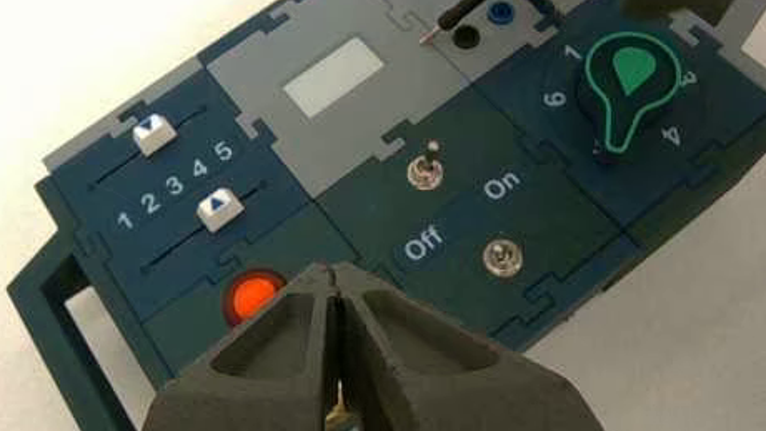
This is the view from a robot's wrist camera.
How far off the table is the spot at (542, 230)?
approx. 8.8 cm
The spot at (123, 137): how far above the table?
approx. 8.9 cm
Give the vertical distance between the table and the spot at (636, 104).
approx. 10.8 cm
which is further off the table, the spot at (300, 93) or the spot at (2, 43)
the spot at (300, 93)
